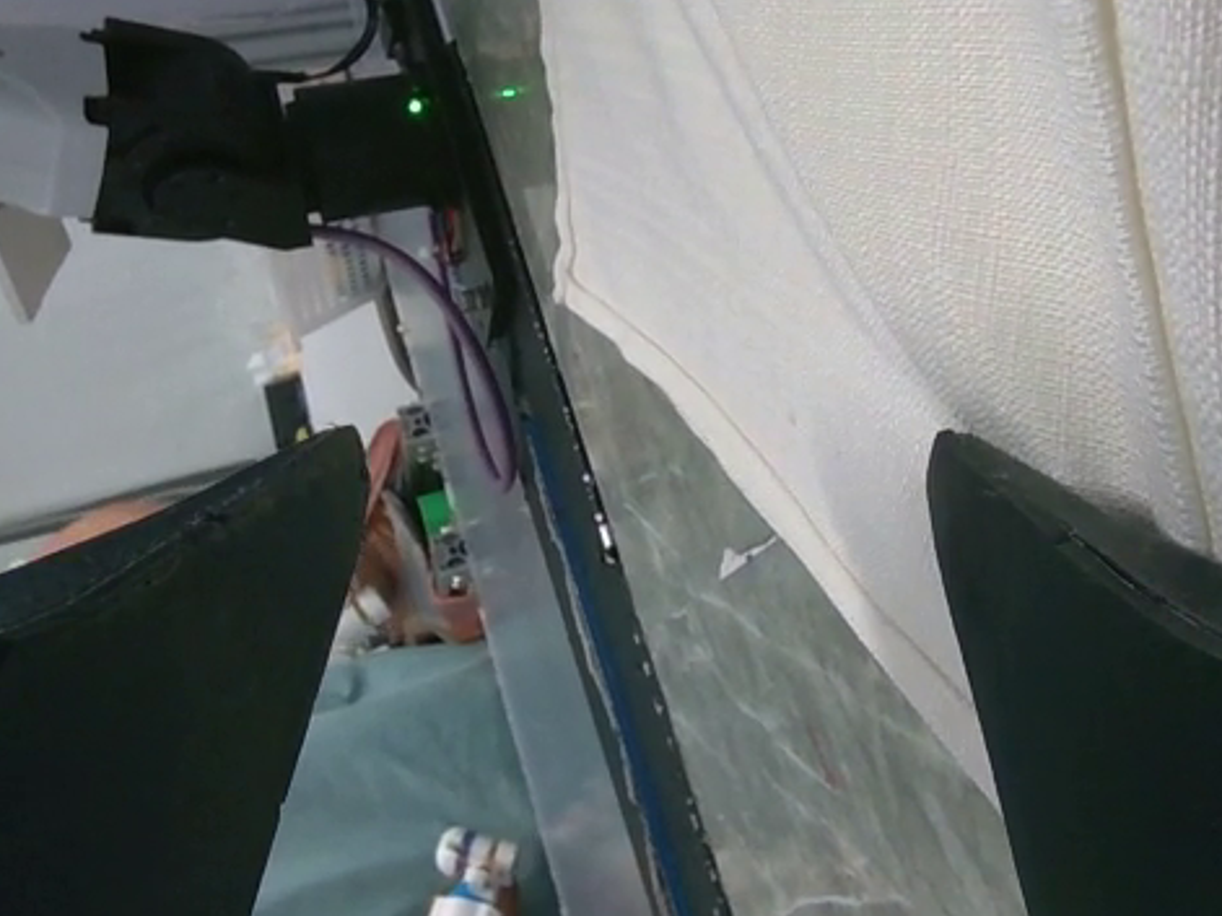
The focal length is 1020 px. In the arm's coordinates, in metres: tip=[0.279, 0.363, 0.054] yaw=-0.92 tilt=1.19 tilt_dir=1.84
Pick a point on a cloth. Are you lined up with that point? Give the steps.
Cloth: pixel (1000, 50)
Spot straight below the gripper: (878, 395)
Offset right in the picture ≈ 0.021 m
Offset up in the picture ≈ 0.061 m
Picture right, in the arm's axes = (cos(yaw), sin(yaw)) = (cos(-0.92), sin(-0.92)) = (0.606, -0.796)
Picture up, in the arm's axes = (-sin(yaw), cos(yaw)) = (0.796, 0.606)
Move = offset right * picture right + offset up * picture up = 0.021 * (0.606, -0.796) + 0.061 * (0.796, 0.606) = (0.061, 0.020) m
New position = tip + move = (0.279, 0.363) + (0.061, 0.020) = (0.340, 0.383) m
Length of the move = sqrt(0.061^2 + 0.020^2) = 0.064 m
Lined up (within 0.02 m)? 0.064 >= 0.02, so no
